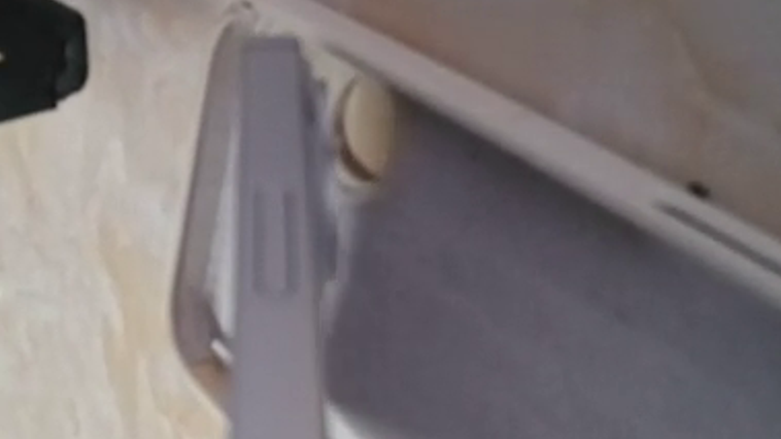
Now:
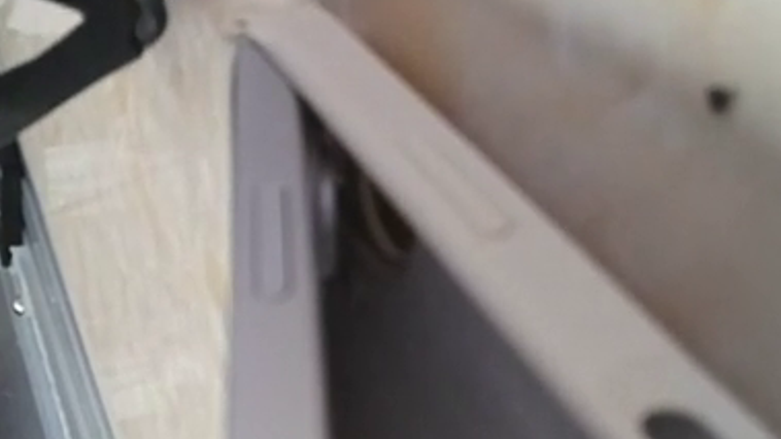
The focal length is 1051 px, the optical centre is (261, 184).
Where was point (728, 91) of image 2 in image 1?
[705, 188]
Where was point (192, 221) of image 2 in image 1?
[87, 192]
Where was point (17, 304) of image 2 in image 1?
out of view
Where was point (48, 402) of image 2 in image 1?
out of view
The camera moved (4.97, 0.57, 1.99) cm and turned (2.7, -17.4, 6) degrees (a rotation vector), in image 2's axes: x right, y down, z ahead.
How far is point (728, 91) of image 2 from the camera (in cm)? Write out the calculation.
Match in image 1: (705, 188)
Lens distortion: too large to triangulate
Depth by eye ≈ 8.0 cm
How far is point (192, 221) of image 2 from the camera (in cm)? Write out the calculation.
Match in image 1: (87, 192)
Lens distortion: small
Corrected for the turn = (87, 192) rotated by (-2.7, 17.4, -6) degrees = (413, 243)
Disparity in x = 413 − 192 = 221 px
Pixels from centre = 413 − 261 = 152 px
Depth = (focal length × move right − pixels from centre × move ahead) ÷ disparity = (1051 × 4.97 − 152 × 1.99) ÷ 221 = (5223.47 − 302.48) ÷ 221 = 4920.99 ÷ 221 = 22.3 cm
